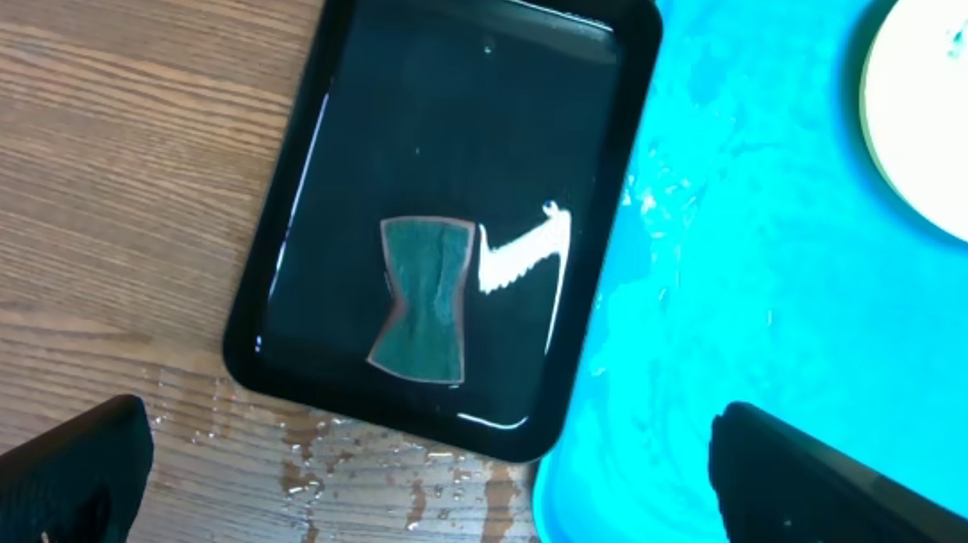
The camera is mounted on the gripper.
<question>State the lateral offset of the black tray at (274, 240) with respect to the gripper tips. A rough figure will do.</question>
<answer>left: 9 centimetres</answer>
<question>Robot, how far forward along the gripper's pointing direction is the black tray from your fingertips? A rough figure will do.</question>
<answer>22 centimetres</answer>
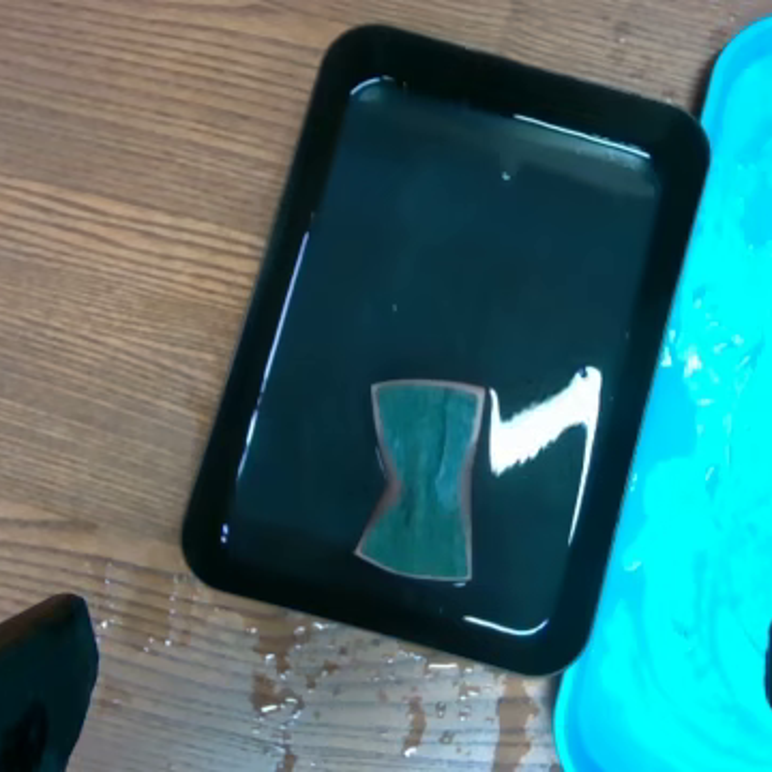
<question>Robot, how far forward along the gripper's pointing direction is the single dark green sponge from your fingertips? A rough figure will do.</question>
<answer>20 centimetres</answer>
